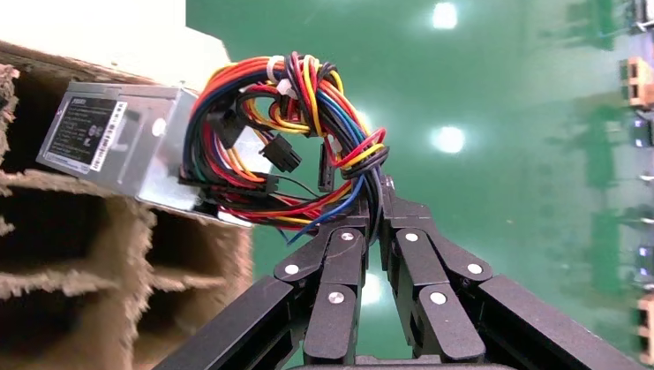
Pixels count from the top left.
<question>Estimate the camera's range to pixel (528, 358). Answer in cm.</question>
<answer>8.3</answer>
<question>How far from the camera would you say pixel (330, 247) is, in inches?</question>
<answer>4.5</answer>
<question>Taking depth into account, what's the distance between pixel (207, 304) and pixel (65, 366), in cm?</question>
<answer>12.5</answer>
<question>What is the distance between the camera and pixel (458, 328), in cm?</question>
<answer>7.7</answer>
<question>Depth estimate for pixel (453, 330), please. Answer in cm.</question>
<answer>7.7</answer>
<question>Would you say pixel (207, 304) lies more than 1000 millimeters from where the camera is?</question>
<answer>nope</answer>
